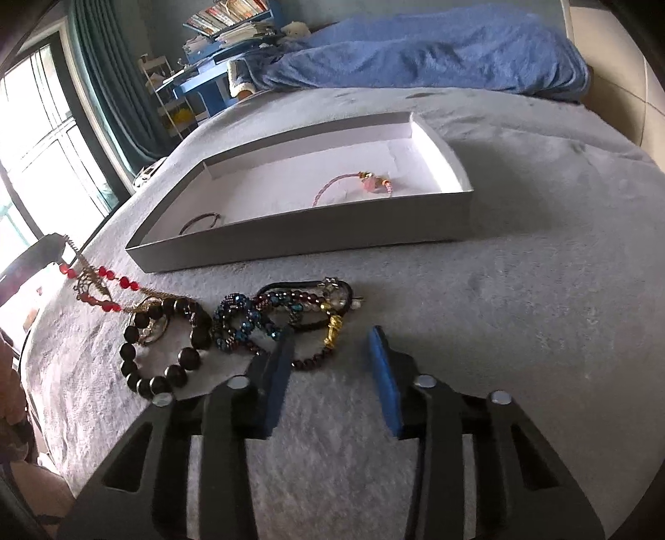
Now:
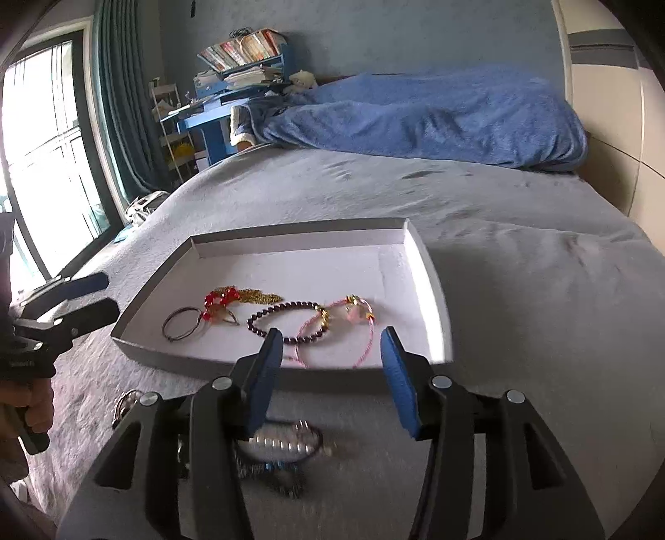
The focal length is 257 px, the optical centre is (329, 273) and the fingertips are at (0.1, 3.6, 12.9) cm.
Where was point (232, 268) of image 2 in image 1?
[246, 176]
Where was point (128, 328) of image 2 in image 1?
[144, 240]
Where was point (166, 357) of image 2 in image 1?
[182, 242]
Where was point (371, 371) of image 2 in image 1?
[392, 199]
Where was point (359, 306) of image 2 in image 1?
[374, 178]
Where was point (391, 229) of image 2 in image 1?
[398, 123]
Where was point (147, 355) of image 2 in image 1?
[161, 253]
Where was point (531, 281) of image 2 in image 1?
[541, 165]
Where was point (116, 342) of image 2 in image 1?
[131, 254]
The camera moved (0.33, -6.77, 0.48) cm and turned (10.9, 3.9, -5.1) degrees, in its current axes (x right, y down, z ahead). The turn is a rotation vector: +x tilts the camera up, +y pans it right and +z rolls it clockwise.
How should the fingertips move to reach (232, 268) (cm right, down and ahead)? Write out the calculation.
Match in image 1: (246, 176)
Lens distortion: too large to triangulate
Depth ≈ 30.5 cm
Right of the camera ≈ -12.1 cm
Down from the camera ≈ -0.5 cm
Offset = (right, down, depth) − fingertips = (-12.1, -0.5, 30.5) − (0.1, 3.6, 12.9) = (-12.2, -4.1, 17.6) cm
Between the fingers? no
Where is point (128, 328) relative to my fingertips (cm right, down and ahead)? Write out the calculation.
Match in image 1: (144, 240)
Lens distortion: too large to triangulate
Depth ≈ 20.1 cm
Right of the camera ≈ -20.9 cm
Down from the camera ≈ 5.8 cm
Offset = (right, down, depth) − fingertips = (-20.9, 5.8, 20.1) − (0.1, 3.6, 12.9) = (-21.0, 2.2, 7.2) cm
Between the fingers? no
